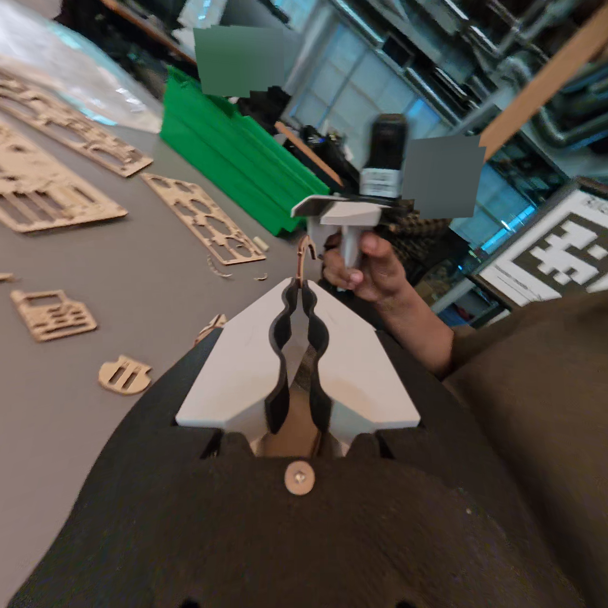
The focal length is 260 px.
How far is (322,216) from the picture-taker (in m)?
0.186

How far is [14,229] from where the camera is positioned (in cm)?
17.6

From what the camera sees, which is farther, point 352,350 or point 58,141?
point 58,141

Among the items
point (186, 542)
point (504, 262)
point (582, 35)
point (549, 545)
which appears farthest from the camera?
point (582, 35)

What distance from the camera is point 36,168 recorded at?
0.219 meters

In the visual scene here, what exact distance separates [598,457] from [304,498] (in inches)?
8.92

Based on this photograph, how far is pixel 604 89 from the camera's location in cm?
198.2

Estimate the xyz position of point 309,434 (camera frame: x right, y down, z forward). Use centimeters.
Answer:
(0.4, 11.1, 21.7)

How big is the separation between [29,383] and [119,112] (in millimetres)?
479

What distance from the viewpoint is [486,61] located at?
10.859 feet

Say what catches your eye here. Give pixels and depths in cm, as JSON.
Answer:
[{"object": "green bin", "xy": [237, 154], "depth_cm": 41.4}]

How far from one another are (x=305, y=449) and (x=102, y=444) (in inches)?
5.36

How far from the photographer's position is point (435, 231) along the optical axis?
5.966 feet

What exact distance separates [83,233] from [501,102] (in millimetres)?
4589

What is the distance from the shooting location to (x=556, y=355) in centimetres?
23.1

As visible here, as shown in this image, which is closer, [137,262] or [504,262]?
[137,262]

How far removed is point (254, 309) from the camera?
10.6 centimetres

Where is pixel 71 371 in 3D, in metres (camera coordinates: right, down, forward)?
(-0.130, 0.038, 0.142)
